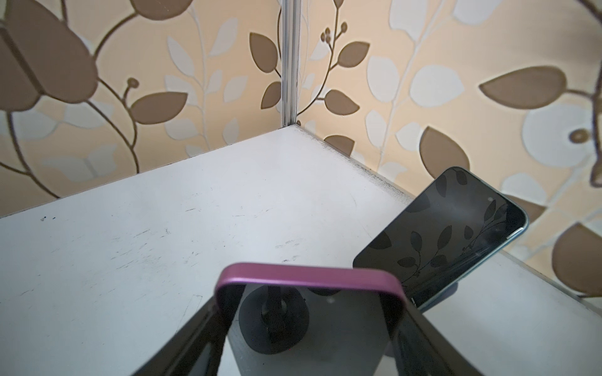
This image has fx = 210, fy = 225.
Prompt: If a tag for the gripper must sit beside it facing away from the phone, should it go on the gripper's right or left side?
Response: left

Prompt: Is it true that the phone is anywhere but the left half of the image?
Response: yes

